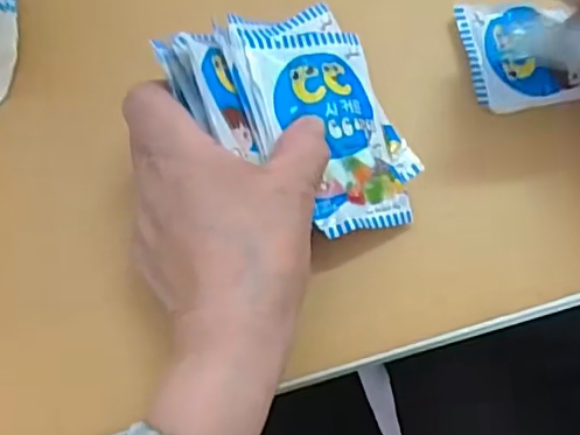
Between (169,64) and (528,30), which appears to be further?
(528,30)

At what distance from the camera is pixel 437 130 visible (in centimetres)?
36.4

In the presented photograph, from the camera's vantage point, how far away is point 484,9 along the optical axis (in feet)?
1.223

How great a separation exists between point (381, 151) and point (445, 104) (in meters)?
0.049

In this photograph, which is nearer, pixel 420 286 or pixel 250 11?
pixel 420 286

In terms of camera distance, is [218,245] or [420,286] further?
[420,286]

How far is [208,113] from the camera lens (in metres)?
0.304

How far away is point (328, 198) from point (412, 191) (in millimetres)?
53

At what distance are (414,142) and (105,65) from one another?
18.5 cm

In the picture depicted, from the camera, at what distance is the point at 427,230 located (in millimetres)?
356

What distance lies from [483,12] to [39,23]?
24.5cm

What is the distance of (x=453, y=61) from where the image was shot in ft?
1.215

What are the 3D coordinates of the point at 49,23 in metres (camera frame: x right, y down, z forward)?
(-0.132, -0.107, 0.400)

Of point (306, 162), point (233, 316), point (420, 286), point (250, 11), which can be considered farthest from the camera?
point (250, 11)

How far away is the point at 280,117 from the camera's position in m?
0.331

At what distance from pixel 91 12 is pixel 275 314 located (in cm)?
22.9

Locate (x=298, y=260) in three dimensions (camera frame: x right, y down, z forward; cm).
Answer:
(0.4, 1.8, 28.8)

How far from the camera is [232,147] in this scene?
306 mm

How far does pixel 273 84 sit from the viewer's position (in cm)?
33.2

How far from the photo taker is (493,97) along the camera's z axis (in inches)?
14.22

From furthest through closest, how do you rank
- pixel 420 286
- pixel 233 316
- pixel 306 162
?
1. pixel 420 286
2. pixel 306 162
3. pixel 233 316

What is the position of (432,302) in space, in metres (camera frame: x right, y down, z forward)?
(0.076, 0.046, 0.355)

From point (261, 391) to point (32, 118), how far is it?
0.724 ft
